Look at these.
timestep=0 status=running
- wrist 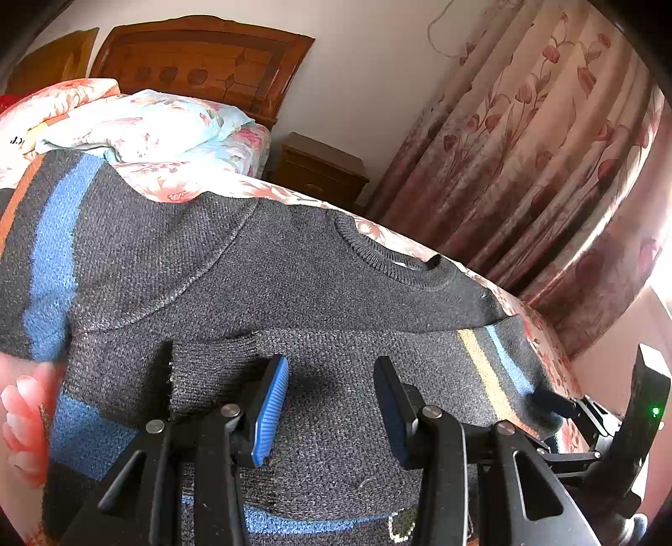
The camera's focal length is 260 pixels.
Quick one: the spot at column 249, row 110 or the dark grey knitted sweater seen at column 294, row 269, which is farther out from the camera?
The spot at column 249, row 110
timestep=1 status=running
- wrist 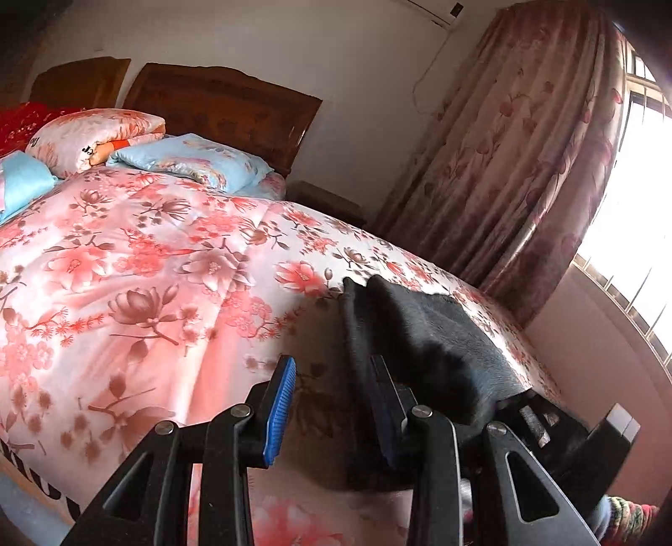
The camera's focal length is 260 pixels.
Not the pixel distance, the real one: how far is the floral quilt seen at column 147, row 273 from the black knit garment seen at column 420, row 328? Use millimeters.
About 270 millimetres
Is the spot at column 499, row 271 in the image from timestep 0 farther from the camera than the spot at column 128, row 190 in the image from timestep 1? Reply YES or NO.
YES
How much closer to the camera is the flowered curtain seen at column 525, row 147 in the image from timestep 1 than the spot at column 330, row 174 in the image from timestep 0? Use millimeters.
537 millimetres
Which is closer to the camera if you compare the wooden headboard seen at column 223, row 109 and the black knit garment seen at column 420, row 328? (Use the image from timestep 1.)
The black knit garment
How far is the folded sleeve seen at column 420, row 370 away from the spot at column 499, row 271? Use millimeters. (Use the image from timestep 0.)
About 535 millimetres
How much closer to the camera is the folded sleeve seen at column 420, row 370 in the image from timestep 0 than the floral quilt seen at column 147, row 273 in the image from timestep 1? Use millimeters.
58 millimetres
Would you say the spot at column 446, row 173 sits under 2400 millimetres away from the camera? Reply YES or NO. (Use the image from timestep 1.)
YES
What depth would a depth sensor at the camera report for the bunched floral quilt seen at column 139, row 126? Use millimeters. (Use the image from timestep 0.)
About 413 millimetres
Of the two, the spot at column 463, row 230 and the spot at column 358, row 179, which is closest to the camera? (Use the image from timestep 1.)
The spot at column 463, row 230
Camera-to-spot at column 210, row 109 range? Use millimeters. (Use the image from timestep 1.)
About 1285 millimetres
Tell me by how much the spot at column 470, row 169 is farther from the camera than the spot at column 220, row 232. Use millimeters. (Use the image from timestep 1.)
About 695 millimetres
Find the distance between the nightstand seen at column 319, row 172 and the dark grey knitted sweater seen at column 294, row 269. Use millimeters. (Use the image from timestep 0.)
About 1189 millimetres
